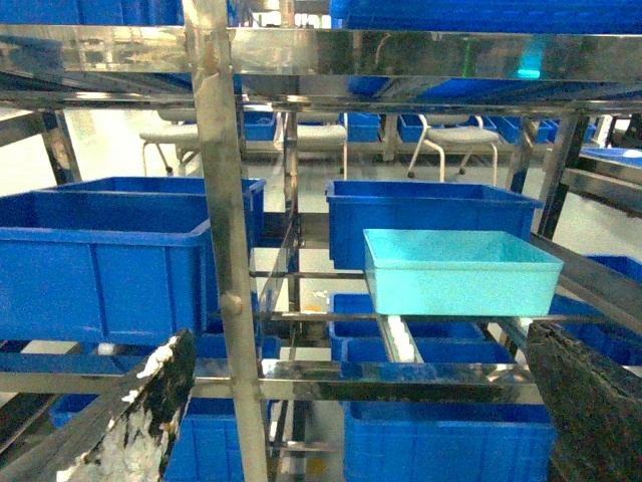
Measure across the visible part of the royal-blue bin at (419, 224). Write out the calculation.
Physical span: about 45.1 cm
Endpoints: (330, 224), (531, 224)
Apparent span = 531 - 330 = 201 px
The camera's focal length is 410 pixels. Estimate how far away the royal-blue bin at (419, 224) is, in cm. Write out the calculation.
Depth = focal length * physical span / apparent span = 410 * 45.1 / 201 = 92.0 cm
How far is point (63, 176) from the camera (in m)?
1.145
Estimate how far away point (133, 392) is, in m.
0.074
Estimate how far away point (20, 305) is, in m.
0.562
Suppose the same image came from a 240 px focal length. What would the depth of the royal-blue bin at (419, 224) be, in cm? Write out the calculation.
Depth = focal length * physical span / apparent span = 240 * 45.1 / 201 = 53.9 cm
